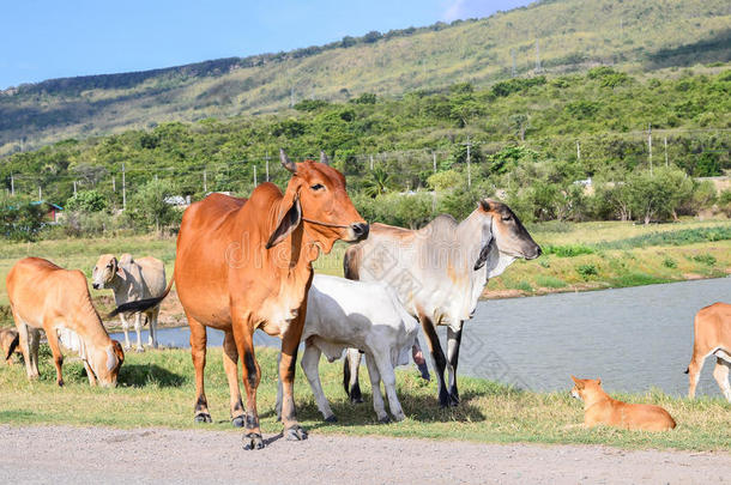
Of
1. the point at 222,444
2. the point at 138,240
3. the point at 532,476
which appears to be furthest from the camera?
the point at 138,240

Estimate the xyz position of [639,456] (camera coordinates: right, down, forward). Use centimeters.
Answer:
(217, 170, 745)

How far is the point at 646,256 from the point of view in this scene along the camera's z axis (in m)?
44.3

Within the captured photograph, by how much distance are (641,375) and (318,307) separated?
11.7m

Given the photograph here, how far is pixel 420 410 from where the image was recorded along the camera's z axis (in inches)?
431

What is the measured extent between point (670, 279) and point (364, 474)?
37675 millimetres

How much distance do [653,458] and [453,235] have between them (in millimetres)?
4832

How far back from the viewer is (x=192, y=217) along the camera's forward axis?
10.3 meters

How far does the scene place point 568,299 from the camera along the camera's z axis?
3700 cm

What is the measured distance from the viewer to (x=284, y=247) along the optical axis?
854cm

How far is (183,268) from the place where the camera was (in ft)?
32.1

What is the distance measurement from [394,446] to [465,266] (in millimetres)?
3870

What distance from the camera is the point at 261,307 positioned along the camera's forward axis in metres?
8.48

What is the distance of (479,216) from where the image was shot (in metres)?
11.7

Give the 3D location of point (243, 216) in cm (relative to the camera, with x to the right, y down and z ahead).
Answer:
(-118, -26, 908)

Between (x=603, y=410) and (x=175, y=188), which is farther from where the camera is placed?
(x=175, y=188)

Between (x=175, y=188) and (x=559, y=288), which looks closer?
(x=559, y=288)

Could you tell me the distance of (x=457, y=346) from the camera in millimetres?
11422

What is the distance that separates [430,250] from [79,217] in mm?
65127

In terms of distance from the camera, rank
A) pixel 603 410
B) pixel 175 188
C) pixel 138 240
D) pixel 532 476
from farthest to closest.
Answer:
pixel 175 188 → pixel 138 240 → pixel 603 410 → pixel 532 476

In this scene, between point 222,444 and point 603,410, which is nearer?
point 222,444

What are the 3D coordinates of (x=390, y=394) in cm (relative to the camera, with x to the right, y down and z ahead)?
(25, 158, 973)

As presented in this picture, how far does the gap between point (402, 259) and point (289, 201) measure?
363 centimetres
